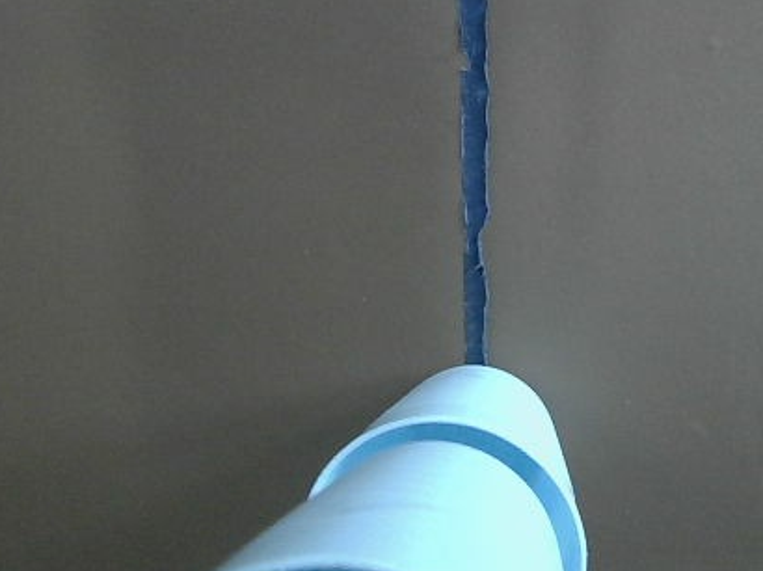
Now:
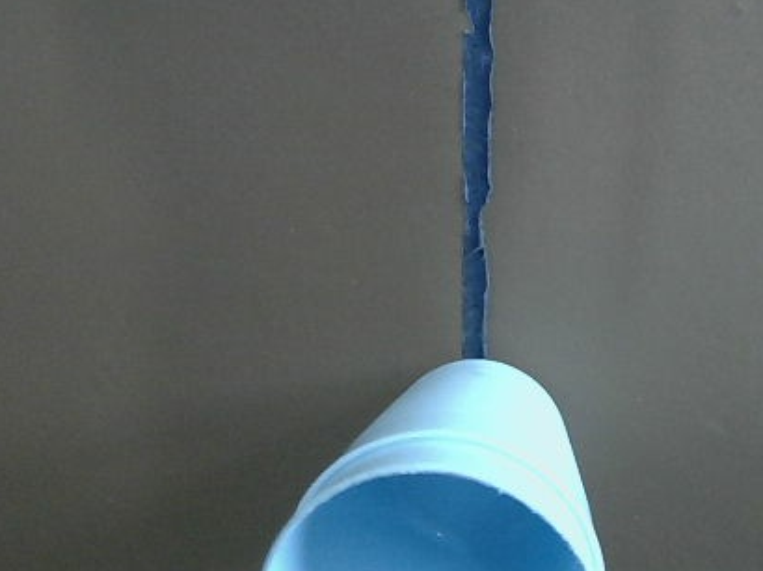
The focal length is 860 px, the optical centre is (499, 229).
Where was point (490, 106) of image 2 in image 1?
[487, 137]
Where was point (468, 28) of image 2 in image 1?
[465, 66]
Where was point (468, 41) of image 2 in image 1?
[465, 78]
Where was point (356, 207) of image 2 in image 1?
[365, 230]
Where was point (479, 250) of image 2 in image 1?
[479, 267]
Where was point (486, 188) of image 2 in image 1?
[485, 211]
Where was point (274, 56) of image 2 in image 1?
[288, 94]
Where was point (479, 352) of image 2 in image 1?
[480, 361]
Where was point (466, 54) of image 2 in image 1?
[464, 90]
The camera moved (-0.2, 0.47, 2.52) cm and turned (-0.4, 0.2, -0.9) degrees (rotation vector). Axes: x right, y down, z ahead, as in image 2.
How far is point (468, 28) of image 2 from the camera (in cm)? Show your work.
Same point in image 1: (465, 66)
Lens distortion: small
Corrected for the turn = (465, 66) rotated by (0.4, -0.2, 0.9) degrees = (465, 59)
Disparity in y = 59 - 28 = 31 px
Pixels from centre = 59 - 229 = -170 px
Depth = (focal length * move down - pixels from centre * move ahead) / disparity = (860 * 0.47 - (-170) * 2.52) / 31 = (404.2 - (-428.4)) / 31 = 832.6 / 31 = 26.9 cm
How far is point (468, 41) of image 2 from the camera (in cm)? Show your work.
Same point in image 1: (465, 78)
Lens distortion: small
Corrected for the turn = (465, 78) rotated by (0.4, -0.2, 0.9) degrees = (464, 71)
Disparity in y = 71 - 41 = 30 px
Pixels from centre = 71 - 229 = -158 px
Depth = (focal length * move down - pixels from centre * move ahead) / disparity = (860 * 0.47 - (-158) * 2.52) / 30 = (404.2 - (-398.16)) / 30 = 802.36 / 30 = 26.7 cm
